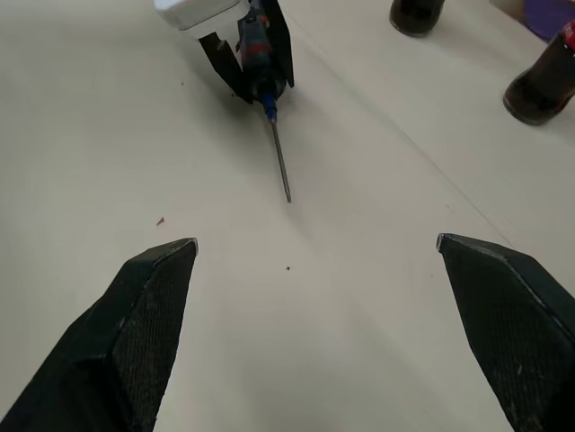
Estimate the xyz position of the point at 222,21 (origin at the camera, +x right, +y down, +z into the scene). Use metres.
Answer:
(-0.036, -0.116, 0.208)

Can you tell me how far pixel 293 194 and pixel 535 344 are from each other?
21.5 cm

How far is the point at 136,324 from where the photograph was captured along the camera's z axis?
6.4cm

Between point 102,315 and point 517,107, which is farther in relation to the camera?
point 517,107

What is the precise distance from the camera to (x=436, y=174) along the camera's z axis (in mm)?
312

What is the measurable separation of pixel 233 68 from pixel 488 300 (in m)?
0.259

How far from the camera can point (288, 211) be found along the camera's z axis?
264 millimetres

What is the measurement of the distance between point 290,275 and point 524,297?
17.8 centimetres

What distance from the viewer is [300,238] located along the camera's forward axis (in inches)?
10.02

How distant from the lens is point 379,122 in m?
0.329

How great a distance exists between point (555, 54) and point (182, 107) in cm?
33.8

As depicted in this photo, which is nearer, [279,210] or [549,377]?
[549,377]

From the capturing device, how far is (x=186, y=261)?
0.094 metres

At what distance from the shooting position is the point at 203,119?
0.954ft

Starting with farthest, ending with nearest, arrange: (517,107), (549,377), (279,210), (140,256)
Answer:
(517,107) > (279,210) > (140,256) > (549,377)

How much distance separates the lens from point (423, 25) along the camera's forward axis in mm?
400

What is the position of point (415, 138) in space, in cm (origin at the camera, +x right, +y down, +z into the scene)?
(12.4, -7.3, 33.0)

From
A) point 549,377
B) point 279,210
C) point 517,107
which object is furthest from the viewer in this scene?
point 517,107

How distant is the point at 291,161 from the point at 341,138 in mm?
56

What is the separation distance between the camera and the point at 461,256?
0.295 feet

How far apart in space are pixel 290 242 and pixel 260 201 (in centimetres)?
3.9

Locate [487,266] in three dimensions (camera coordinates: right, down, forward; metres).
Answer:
(0.046, 0.011, 0.078)

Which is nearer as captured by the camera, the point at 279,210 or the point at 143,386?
the point at 143,386
